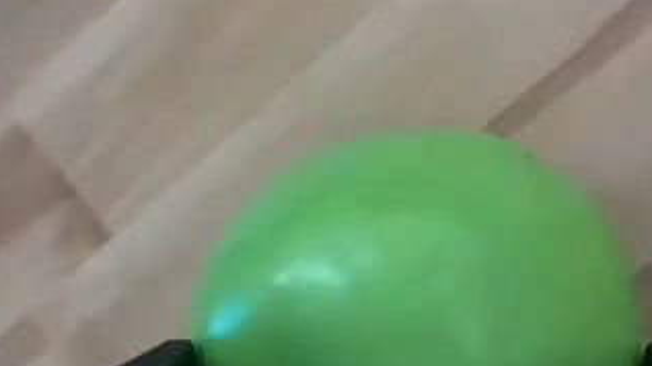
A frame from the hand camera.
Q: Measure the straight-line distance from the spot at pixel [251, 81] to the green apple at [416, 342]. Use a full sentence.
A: The Euclidean distance from the spot at pixel [251, 81] to the green apple at [416, 342] measures 0.090 m.
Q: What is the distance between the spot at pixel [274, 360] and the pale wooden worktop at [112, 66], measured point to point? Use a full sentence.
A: The real-world distance between the spot at pixel [274, 360] and the pale wooden worktop at [112, 66] is approximately 0.099 m.
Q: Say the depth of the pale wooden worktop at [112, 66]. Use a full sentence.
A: The camera is separated from the pale wooden worktop at [112, 66] by 0.167 m.
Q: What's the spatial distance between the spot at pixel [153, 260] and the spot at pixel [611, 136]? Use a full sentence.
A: As the crow flies, the spot at pixel [153, 260] to the spot at pixel [611, 136] is 0.114 m.
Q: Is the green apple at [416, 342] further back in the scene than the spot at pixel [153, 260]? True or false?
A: false
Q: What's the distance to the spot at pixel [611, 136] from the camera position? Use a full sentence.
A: The spot at pixel [611, 136] has a depth from the camera of 0.150 m.
